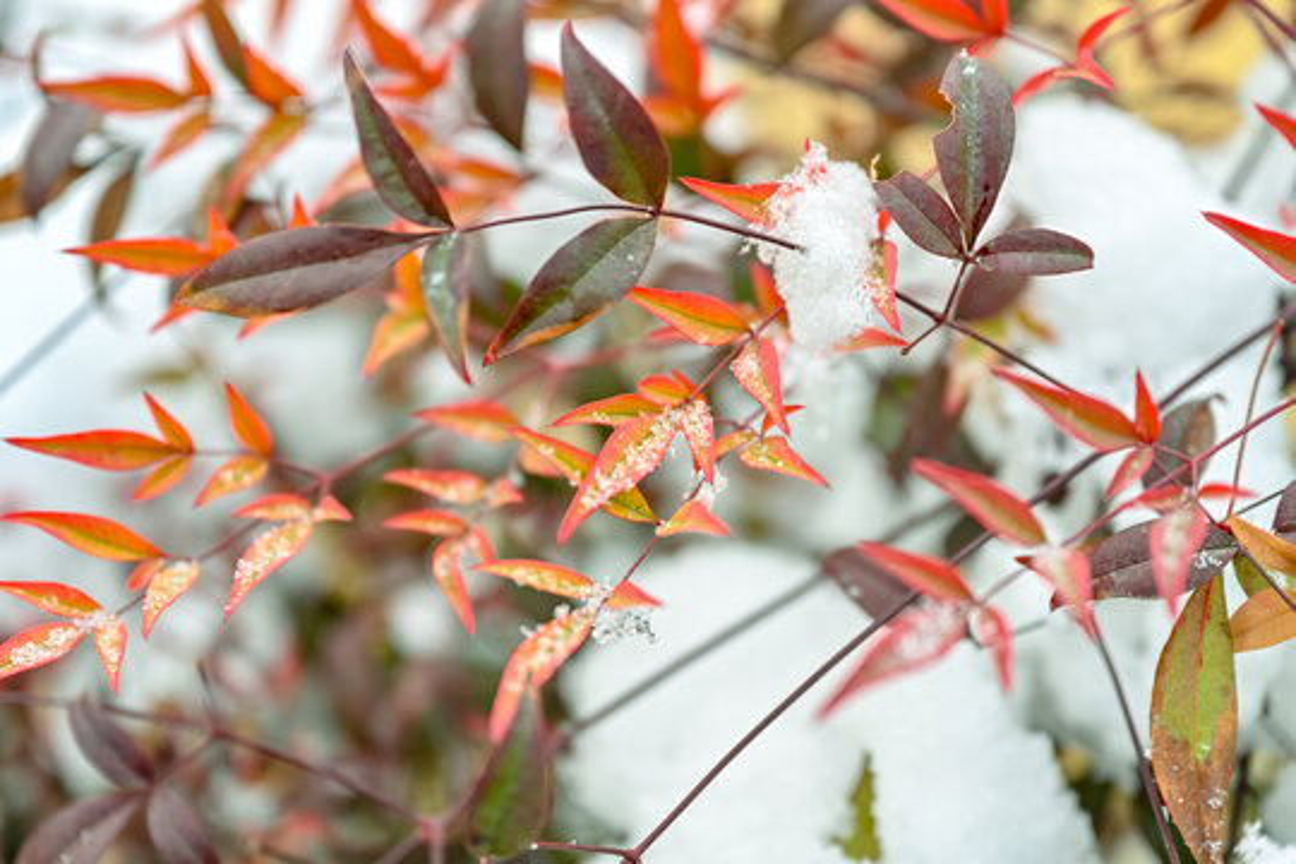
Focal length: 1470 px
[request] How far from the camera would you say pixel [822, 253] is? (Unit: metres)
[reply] 0.280 m.
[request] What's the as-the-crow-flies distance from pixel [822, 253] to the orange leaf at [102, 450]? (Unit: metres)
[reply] 0.159 m.
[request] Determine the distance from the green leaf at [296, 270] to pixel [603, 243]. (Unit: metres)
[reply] 0.058 m.
